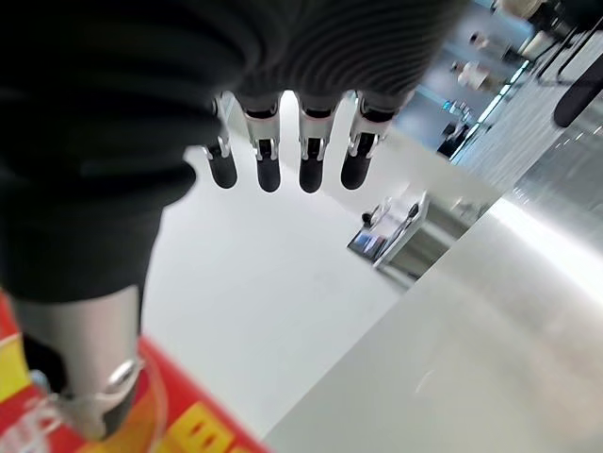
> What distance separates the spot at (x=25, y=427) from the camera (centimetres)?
15.8 centimetres.
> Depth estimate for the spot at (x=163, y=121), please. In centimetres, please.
6.1 centimetres.
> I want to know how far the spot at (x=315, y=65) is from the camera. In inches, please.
3.5 inches.
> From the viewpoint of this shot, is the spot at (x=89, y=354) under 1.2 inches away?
Nope.
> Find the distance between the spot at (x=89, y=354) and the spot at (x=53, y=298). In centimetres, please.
1.9 centimetres.
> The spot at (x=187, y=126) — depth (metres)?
0.065 metres.
